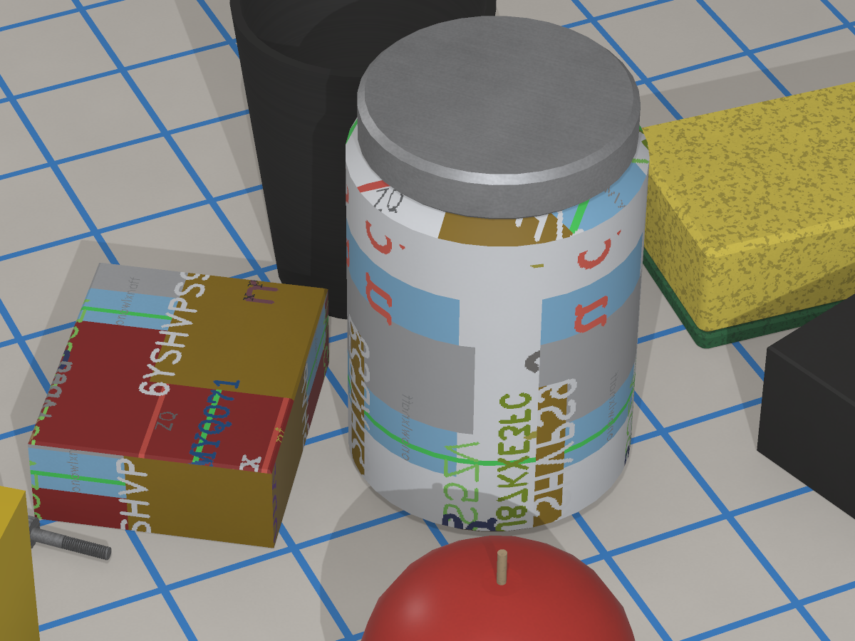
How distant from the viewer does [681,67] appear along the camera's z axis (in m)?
1.114

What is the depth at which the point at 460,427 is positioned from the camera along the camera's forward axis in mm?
905

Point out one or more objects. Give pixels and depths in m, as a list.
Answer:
- bolt (65,541): 0.924 m
- jar (494,271): 0.867 m

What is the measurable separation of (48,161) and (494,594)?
310 mm

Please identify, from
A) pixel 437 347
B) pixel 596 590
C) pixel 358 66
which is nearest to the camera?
pixel 596 590

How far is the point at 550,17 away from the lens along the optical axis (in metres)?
1.136

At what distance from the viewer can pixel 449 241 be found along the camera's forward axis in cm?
86.4

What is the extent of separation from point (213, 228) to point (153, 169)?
38 mm

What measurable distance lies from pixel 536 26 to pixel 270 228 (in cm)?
14.3

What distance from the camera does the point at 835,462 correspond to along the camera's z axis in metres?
0.937

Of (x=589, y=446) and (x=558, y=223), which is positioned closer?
(x=558, y=223)

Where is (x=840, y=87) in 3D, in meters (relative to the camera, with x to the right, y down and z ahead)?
(0.132, -0.074, 1.039)

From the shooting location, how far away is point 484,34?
2.959ft

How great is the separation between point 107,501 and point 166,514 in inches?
0.68

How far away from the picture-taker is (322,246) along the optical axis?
0.989 meters

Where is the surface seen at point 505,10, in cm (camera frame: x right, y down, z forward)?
(2.7, -10.9, 113.9)

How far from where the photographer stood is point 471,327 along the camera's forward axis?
881 mm

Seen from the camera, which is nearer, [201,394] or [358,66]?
[201,394]
